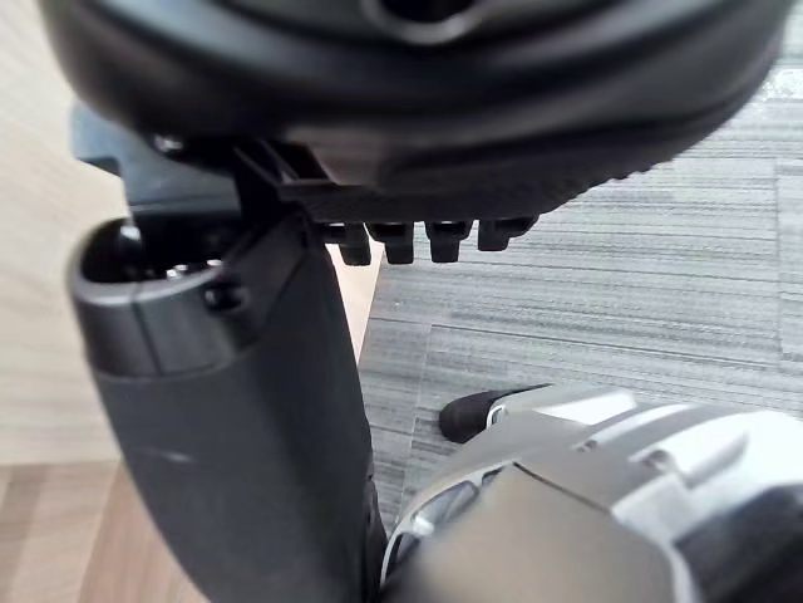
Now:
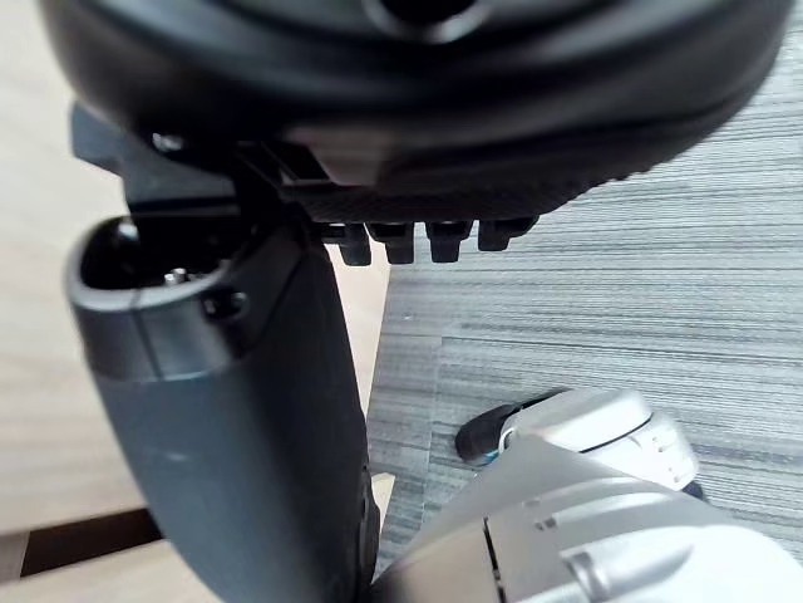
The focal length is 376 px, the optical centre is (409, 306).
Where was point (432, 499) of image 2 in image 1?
[413, 484]
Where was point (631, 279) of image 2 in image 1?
[616, 280]
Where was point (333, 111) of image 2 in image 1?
on the gripper
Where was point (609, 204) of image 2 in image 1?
[598, 208]
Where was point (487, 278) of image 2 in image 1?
[479, 270]
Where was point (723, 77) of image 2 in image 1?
on the gripper
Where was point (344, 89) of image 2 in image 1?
on the gripper
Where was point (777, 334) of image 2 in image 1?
[745, 339]
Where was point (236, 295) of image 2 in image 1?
on the gripper
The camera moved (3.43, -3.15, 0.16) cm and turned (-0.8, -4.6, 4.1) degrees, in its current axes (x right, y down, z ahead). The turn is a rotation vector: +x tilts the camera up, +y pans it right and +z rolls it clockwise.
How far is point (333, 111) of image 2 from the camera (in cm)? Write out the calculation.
Same point in image 1: it moves with the camera, so can't triangulate
Estimated depth ≈ 4.5 cm
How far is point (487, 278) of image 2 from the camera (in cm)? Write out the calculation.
Same point in image 1: (479, 270)
Lens distortion: small
Corrected for the turn = (479, 270) rotated by (0.8, 4.6, -4.1) degrees = (508, 258)
Parallax in x = 508 - 487 = 21 px
Pixels from centre = 508 - 409 = 99 px
Depth = (focal length * move right - pixels from centre * move ahead) / parallax = (376 * 3.43 - 99 * 0.16) / 21 = (1289.68 - 15.84) / 21 = 1273.84 / 21 = 60.7 cm
